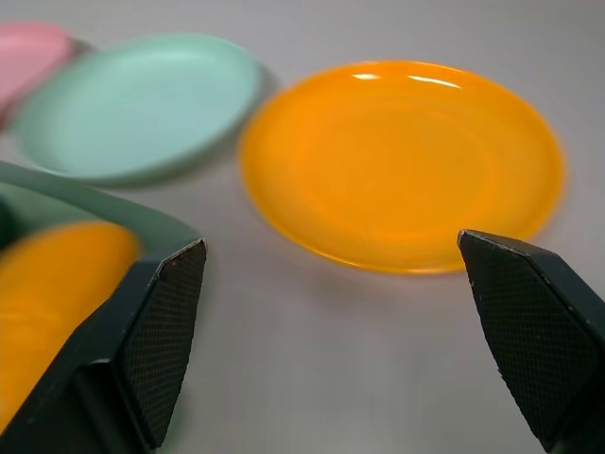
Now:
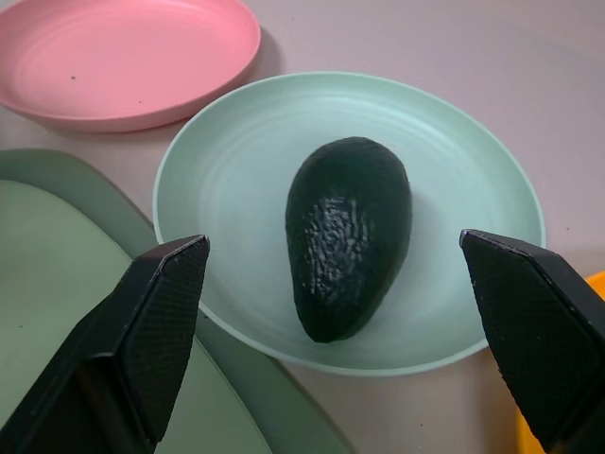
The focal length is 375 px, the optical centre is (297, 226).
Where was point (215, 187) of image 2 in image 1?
[64, 144]
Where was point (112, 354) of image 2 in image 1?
on the gripper
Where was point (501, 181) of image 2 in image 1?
[249, 78]
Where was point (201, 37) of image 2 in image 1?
[38, 65]
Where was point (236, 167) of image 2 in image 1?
[77, 130]
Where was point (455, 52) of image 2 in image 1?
[231, 20]
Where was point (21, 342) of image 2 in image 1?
out of view
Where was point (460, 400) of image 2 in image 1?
[231, 192]
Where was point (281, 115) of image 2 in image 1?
[104, 92]
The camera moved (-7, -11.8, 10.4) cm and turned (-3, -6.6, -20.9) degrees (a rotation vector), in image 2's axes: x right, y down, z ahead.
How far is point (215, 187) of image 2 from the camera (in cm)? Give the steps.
Match in image 1: (64, 144)
Lens distortion: small
Corrected for the turn = (64, 144) rotated by (3, 6.6, 20.9) degrees = (161, 61)
Shift in y = 61 − 187 = -126 px
Pixels from centre = 61 − 226 = -165 px
Depth = (focal length × move down − pixels from centre × move ahead) / shift = (375 × (-11.8) − (-165) × 10.4) / (-126) = (-4425 − (-1716)) / (-126) = -2709 / (-126) = 21.5 cm
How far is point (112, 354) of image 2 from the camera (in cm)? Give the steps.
Match in image 1: it moves with the camera, so can't triangulate
Estimated depth ≈ 5.6 cm
